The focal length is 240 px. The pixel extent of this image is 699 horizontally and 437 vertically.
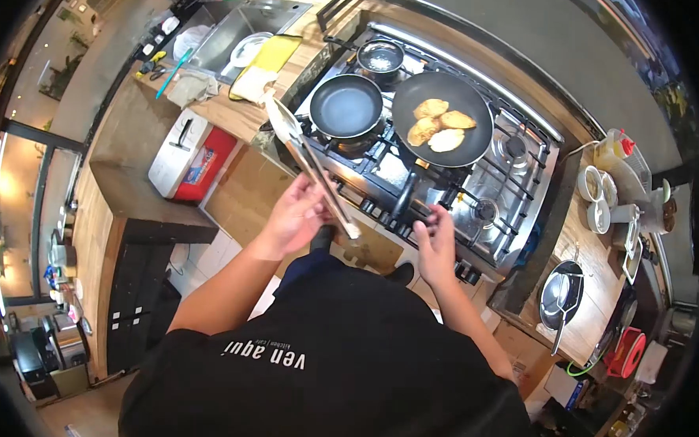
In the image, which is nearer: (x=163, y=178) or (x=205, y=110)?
(x=205, y=110)

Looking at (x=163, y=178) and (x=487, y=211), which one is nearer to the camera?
(x=487, y=211)

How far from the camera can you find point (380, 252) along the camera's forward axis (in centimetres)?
140.7

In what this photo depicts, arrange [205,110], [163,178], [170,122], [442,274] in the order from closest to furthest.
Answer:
[442,274], [205,110], [163,178], [170,122]

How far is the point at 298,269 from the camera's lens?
729 mm

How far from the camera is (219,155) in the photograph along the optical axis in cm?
148.4

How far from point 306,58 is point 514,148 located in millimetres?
683

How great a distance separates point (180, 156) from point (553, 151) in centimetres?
183.9

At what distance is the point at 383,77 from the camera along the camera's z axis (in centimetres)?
65.7

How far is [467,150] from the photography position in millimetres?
557

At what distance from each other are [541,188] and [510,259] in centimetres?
24.1

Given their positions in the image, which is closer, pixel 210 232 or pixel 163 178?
pixel 163 178

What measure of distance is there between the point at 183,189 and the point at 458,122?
1.605 metres

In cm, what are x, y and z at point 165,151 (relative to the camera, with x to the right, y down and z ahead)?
(-121.6, -44.9, 123.8)

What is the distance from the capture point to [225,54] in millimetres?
836

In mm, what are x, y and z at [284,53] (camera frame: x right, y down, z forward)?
(-202, -535, 634)

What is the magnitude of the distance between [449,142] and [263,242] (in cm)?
50.6

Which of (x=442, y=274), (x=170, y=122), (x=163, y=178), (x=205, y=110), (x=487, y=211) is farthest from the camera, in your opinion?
(x=170, y=122)

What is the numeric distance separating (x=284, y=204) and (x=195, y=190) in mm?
1437

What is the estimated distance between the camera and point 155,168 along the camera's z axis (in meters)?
1.245

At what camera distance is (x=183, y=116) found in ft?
4.049

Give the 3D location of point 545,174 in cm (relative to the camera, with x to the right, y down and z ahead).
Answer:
(61.3, -13.4, 56.3)

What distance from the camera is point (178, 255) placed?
54.48 inches
